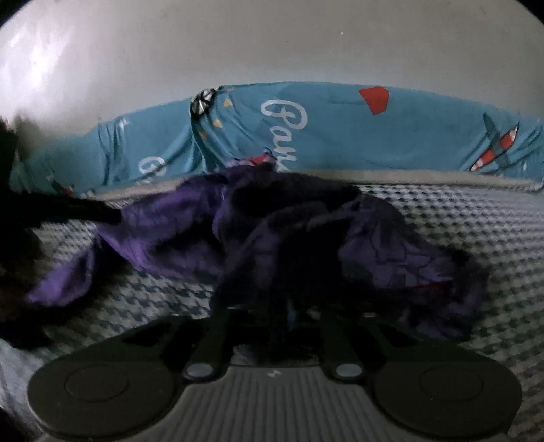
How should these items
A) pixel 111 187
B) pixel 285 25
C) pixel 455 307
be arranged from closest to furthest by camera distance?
pixel 455 307 < pixel 285 25 < pixel 111 187

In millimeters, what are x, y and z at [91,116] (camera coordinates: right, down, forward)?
(-510, -338, 521)

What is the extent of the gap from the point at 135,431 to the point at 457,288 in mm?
273

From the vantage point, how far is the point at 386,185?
420 millimetres

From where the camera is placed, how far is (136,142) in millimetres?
471

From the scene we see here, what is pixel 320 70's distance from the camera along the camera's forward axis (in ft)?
1.464

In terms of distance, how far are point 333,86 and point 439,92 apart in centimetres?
28.1

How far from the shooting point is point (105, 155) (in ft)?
1.597

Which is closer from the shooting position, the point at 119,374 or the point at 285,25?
the point at 119,374

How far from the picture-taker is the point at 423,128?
1.283 feet

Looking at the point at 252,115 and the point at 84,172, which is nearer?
the point at 252,115

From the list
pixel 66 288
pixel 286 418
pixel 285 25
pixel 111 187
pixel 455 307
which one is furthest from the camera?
pixel 111 187

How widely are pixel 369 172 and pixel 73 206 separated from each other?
1.458 ft

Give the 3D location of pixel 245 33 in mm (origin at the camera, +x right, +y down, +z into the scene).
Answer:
(-58, -428, 407)

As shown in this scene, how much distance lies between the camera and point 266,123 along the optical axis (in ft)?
1.406

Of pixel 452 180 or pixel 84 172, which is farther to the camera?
pixel 84 172

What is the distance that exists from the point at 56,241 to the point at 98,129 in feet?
0.928

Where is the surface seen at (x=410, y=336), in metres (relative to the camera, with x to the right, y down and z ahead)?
(0.043, 0.032, 0.067)

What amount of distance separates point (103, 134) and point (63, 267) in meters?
0.338

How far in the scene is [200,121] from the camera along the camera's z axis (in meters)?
0.436

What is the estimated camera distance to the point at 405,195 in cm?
38.1

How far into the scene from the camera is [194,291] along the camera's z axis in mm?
293

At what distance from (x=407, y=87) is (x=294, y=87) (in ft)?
0.874
